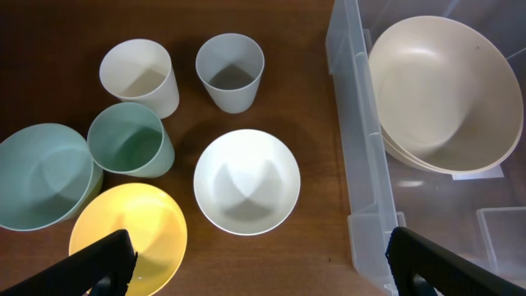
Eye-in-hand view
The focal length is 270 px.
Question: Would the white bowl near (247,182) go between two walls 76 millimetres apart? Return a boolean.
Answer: false

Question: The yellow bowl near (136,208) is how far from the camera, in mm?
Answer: approximately 326 millimetres

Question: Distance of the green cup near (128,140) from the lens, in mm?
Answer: approximately 334 millimetres

